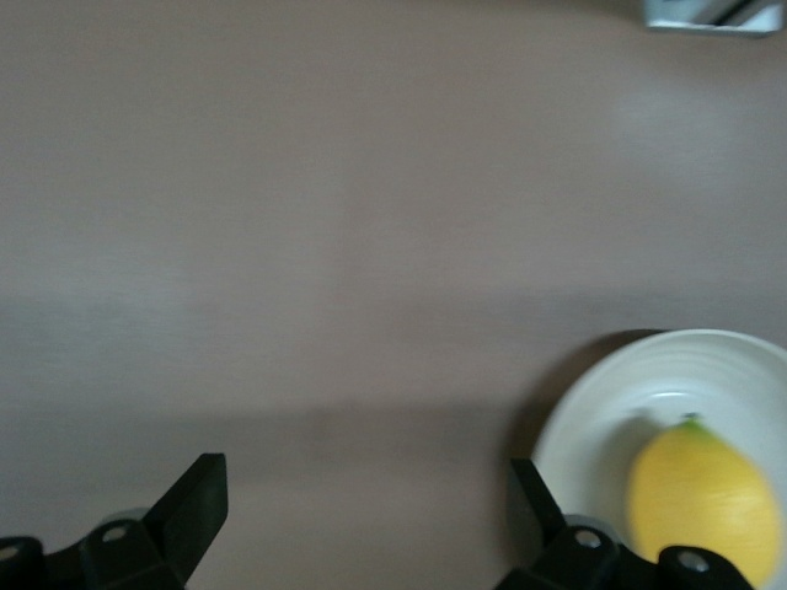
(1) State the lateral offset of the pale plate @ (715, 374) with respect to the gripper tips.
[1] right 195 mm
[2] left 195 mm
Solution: 1
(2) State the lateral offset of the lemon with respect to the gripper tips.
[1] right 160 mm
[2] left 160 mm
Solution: 1
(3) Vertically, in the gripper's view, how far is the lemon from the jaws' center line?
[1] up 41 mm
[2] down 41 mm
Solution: 2
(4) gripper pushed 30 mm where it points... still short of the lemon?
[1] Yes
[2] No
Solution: 1
